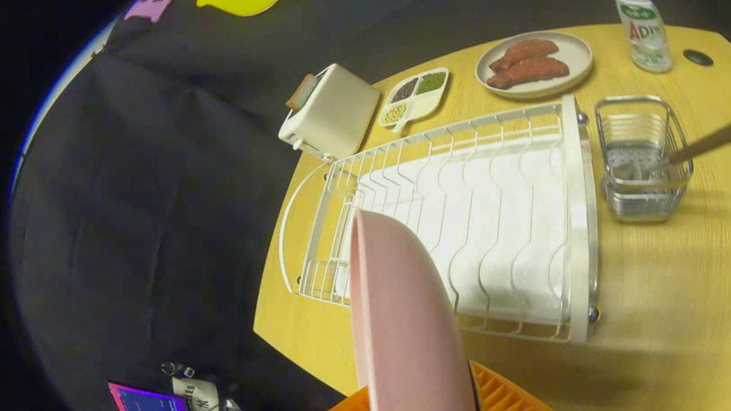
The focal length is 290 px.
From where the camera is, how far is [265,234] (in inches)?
44.74

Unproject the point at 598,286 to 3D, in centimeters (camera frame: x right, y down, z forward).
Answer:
(20.7, 7.7, 19.2)

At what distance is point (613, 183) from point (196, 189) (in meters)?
1.15

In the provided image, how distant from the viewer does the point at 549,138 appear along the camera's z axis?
0.30 m

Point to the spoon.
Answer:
(709, 141)

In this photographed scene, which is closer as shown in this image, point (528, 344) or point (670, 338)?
point (670, 338)

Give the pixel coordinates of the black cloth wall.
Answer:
(153, 186)

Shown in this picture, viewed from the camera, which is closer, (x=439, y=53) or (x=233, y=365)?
(x=439, y=53)

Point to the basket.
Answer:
(646, 159)

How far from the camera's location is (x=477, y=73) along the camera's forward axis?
0.43 m

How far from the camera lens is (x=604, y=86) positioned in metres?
0.27

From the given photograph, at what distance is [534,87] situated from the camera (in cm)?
35.9

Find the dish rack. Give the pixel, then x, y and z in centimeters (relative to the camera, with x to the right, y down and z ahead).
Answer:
(485, 213), at (14.0, 0.8, 32.3)

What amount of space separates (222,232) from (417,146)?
856 millimetres

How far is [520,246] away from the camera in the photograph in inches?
10.62

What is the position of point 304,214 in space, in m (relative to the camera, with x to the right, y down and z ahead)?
(-0.150, 0.021, 0.706)

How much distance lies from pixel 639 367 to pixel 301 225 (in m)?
0.69

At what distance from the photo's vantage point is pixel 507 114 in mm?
292

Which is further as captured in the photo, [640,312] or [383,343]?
[640,312]

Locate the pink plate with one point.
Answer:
(404, 346)

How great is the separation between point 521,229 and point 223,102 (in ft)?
3.79

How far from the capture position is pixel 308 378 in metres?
1.03
